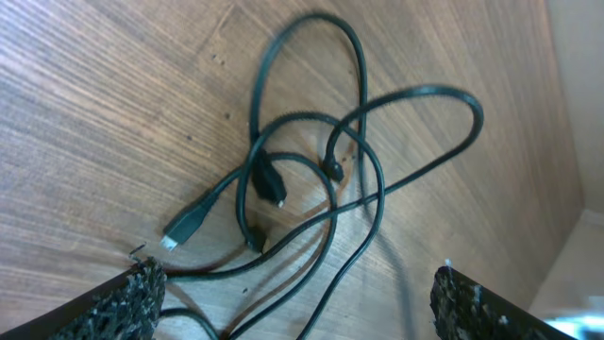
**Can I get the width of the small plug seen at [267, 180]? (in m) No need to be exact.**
0.02 m

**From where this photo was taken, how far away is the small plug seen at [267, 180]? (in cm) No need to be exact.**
22 cm

